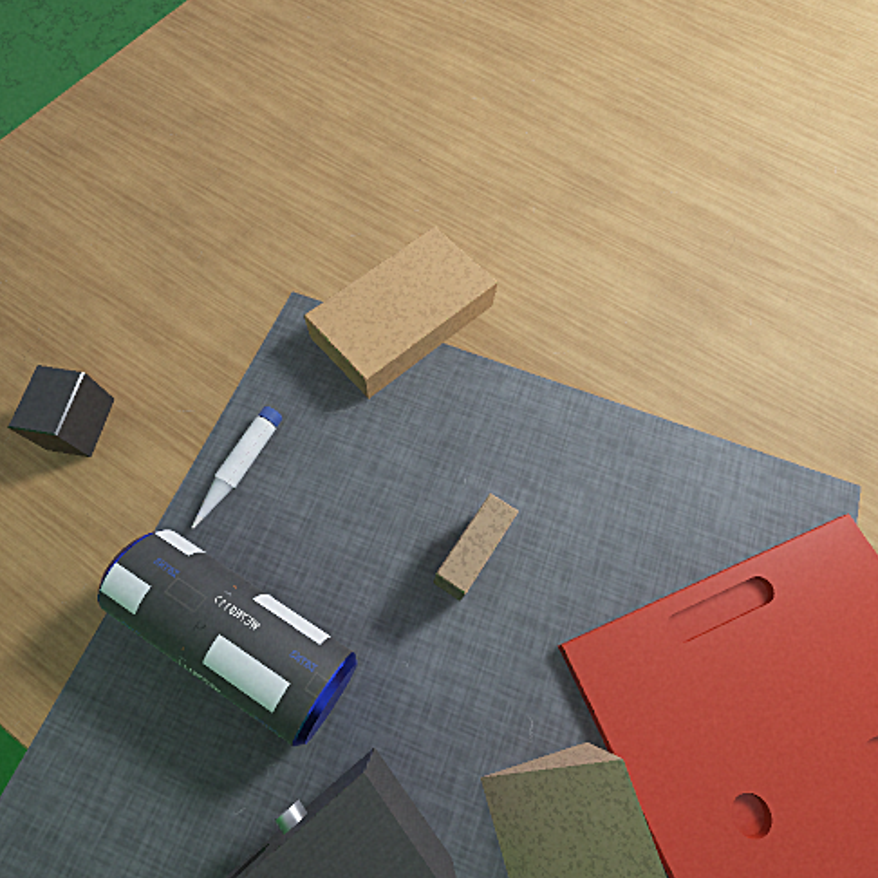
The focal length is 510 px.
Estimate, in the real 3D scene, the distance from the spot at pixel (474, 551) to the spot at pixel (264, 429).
6 inches.
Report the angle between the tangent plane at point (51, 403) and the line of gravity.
90 degrees.
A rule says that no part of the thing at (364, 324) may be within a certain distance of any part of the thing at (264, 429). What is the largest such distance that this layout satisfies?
2 inches.
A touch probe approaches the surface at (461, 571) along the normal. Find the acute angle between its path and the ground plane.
90 degrees.
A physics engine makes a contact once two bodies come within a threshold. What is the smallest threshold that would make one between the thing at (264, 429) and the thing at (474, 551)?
5 inches.
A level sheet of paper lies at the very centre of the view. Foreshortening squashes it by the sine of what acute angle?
65 degrees.
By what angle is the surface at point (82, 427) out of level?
90 degrees.
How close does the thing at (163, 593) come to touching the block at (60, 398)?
4 inches.
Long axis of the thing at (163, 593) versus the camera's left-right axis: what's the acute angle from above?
31 degrees.
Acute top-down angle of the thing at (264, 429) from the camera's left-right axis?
63 degrees.
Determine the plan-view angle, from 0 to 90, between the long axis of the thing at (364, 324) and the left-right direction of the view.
42 degrees.
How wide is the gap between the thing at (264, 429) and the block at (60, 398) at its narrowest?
3 inches.
